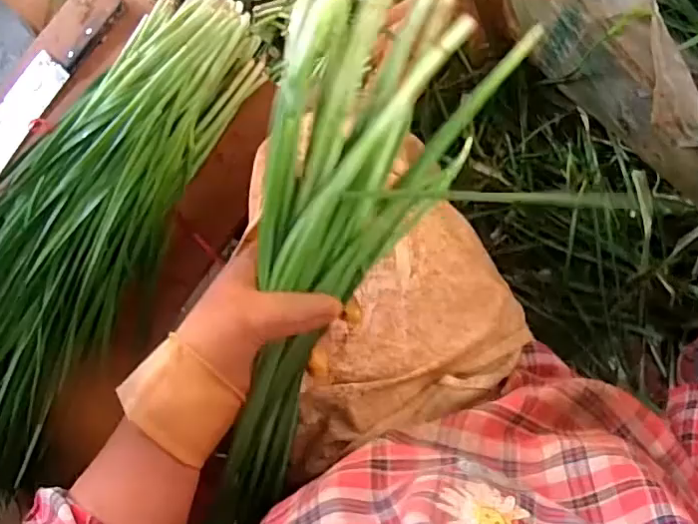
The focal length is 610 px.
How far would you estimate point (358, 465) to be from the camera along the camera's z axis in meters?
0.329

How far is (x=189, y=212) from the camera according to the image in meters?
0.548

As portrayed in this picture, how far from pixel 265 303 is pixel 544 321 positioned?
45.7cm

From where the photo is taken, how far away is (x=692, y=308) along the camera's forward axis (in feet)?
2.171

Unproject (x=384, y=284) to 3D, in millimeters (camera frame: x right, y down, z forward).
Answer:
(25, 16, 423)

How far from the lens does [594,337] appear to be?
2.257 ft

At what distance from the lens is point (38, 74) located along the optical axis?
23.79 inches

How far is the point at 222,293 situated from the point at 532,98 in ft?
1.938

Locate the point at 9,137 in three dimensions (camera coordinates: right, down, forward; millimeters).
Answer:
(-384, -136, 599)

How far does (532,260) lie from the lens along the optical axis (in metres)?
0.705

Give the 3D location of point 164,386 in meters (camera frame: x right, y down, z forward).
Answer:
(-0.104, 0.068, 0.325)

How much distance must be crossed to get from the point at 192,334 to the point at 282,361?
0.180 ft

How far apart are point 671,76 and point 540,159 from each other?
0.293 m

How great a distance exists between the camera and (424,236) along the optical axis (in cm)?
44.3

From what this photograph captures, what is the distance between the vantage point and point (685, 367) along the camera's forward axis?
67.9cm

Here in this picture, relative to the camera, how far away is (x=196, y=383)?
1.082 ft
